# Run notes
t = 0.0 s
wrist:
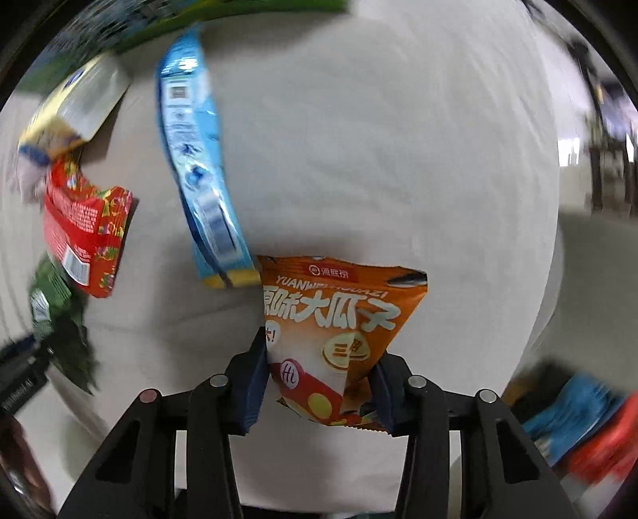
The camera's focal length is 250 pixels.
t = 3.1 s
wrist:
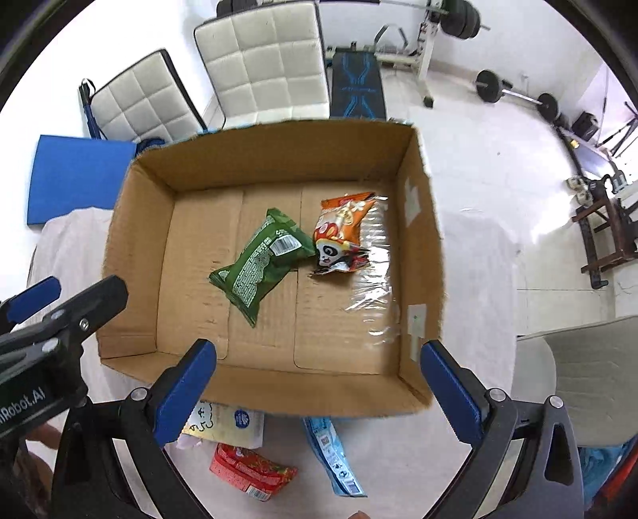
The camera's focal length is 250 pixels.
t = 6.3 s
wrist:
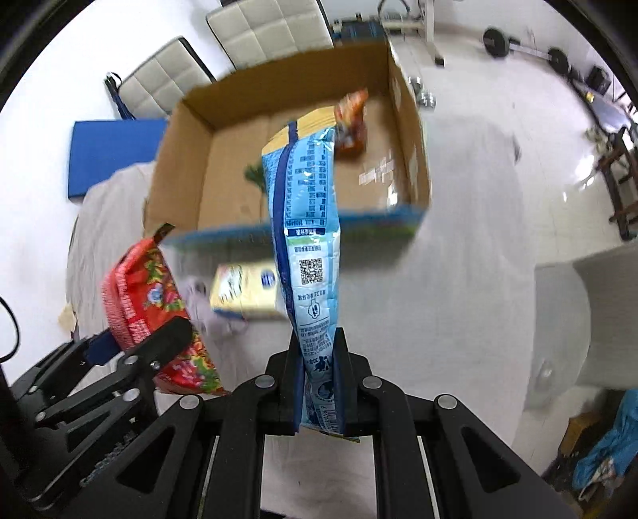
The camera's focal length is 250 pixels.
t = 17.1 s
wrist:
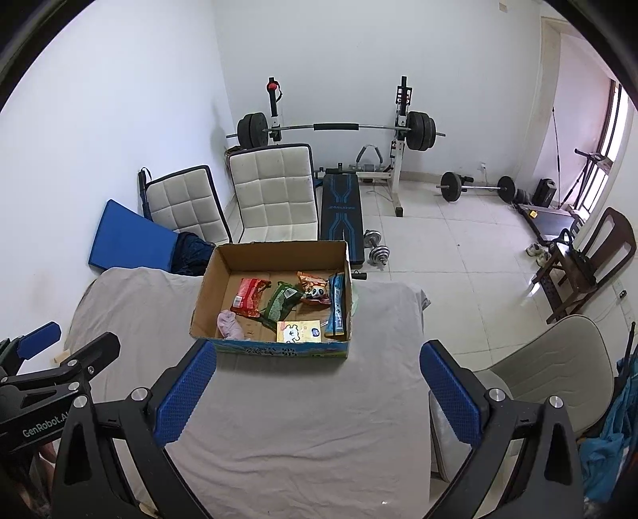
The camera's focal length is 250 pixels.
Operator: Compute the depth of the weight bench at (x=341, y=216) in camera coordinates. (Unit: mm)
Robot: 1662 mm
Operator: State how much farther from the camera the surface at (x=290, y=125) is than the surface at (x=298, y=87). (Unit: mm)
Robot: 270 mm
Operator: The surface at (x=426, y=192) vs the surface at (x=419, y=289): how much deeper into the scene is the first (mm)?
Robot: 1457 mm
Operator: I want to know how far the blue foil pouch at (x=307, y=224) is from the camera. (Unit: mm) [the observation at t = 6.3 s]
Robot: 84 mm
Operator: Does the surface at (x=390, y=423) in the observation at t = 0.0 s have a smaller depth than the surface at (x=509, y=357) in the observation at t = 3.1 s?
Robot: yes
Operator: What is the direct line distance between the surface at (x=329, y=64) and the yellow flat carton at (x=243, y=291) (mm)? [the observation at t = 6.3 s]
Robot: 336 mm
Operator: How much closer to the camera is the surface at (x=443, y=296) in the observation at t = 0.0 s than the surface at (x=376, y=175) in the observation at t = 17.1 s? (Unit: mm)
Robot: 1939 mm
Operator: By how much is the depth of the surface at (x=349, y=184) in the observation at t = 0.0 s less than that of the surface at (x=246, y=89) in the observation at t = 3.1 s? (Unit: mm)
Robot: 551 mm
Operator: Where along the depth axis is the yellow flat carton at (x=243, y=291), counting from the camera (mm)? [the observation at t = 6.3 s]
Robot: 291 mm
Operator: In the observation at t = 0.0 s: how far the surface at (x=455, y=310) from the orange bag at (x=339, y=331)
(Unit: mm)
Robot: 60 mm
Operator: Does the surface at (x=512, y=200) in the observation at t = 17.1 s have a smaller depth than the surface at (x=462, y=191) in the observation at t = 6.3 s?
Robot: no
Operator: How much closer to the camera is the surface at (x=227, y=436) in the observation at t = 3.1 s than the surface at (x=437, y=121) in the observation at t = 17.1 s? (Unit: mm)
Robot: 1477 mm
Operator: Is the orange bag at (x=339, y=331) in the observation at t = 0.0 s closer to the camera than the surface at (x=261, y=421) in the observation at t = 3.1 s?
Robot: yes
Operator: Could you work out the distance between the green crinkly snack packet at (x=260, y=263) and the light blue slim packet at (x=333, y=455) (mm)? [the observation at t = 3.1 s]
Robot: 224 mm
